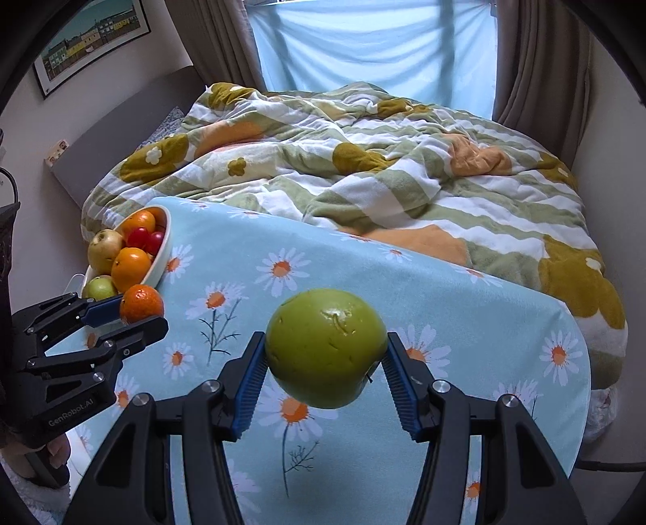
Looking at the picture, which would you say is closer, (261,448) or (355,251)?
(261,448)

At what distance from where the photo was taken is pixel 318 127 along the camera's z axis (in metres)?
0.713

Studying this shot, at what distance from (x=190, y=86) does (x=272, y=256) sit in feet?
5.389

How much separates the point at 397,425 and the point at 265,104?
939 mm

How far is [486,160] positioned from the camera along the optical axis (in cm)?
53.3

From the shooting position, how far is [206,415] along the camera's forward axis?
0.203 ft

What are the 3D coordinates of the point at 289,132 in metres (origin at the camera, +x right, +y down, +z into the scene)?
(-0.118, -0.493, 0.746)

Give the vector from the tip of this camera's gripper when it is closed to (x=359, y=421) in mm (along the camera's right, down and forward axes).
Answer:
(25, 70, 30)

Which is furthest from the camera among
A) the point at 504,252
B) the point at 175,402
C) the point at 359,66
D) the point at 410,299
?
the point at 359,66

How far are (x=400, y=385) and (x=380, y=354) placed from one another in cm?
1.6

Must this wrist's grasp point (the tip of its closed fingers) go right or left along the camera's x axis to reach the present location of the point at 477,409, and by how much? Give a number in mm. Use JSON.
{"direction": "right", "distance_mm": 53}

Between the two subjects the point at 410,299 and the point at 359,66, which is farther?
the point at 359,66

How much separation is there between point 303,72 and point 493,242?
1.411m

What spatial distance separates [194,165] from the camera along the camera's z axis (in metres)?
0.701

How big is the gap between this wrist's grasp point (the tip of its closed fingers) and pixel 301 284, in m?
0.107

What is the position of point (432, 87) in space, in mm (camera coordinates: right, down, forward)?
(558, -963, 904)

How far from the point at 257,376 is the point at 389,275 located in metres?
0.158

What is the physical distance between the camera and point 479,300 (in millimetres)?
191

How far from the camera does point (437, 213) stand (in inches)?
19.59

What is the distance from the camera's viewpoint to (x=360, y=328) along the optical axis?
3.63 inches

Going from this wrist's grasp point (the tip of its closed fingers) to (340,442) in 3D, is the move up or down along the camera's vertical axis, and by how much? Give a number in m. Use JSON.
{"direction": "down", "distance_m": 0.085}

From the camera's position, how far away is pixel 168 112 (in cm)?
101.8

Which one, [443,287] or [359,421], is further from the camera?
[443,287]

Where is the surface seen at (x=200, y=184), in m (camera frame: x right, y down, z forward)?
(-0.399, -0.296, 0.696)

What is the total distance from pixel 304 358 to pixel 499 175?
0.742 meters

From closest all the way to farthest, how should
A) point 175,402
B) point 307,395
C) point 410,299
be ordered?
1. point 175,402
2. point 307,395
3. point 410,299

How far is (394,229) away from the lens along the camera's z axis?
0.477 meters
